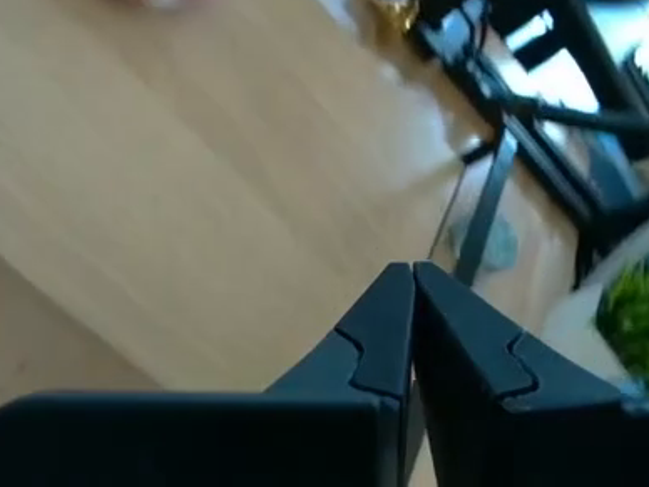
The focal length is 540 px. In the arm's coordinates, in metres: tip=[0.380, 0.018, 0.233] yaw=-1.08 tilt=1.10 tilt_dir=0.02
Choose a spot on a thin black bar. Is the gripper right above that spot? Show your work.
Thin black bar: pixel (474, 245)
Where the gripper would land: (195, 374)
Gap right in the image ≈ 0.100 m
Gap up in the image ≈ 0.064 m
Image right, in the arm's axes = (cos(yaw), sin(yaw)) = (cos(-1.08), sin(-1.08)) = (0.471, -0.882)
Image up, in the arm's axes = (-sin(yaw), cos(yaw)) = (0.882, 0.471)
Move = gap right × image right + gap up × image up = 0.100 × (0.471, -0.882) + 0.064 × (0.882, 0.471) = (0.104, -0.058) m
Goal = tip + move = (0.380, 0.018) + (0.104, -0.058) = (0.484, -0.040) m
Length of the move = √(0.104² + (-0.058)²) = 0.119 m
Lined up (within 0.02 m)? 0.119 ≥ 0.02, so no
